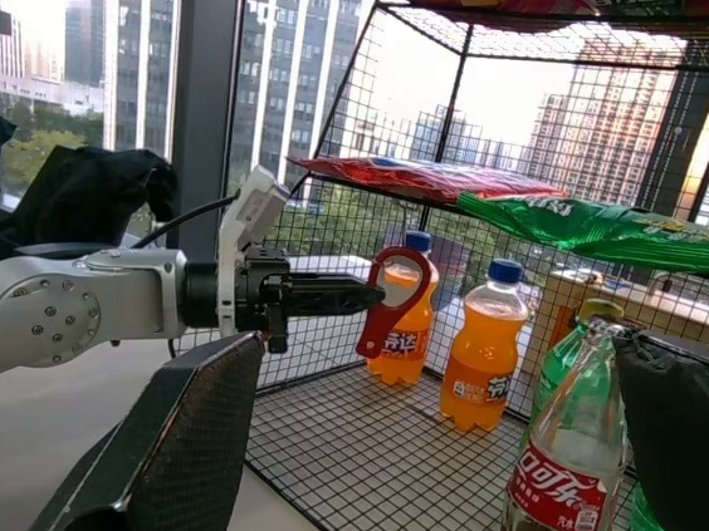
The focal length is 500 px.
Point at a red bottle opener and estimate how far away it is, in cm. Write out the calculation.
Position in the image: (385, 314)
Opposite edges: (360, 354), (412, 250)
Size in pixels = √((412 − 360)² + (354 − 250)²) = 116 px
Physical size ≈ 8.9 cm
Depth = focal length × physical size ÷ size in pixels = 500 × 8.9 ÷ 116 = 38.4 cm
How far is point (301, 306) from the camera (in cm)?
33.6
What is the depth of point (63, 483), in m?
0.060
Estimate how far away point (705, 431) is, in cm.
7.0
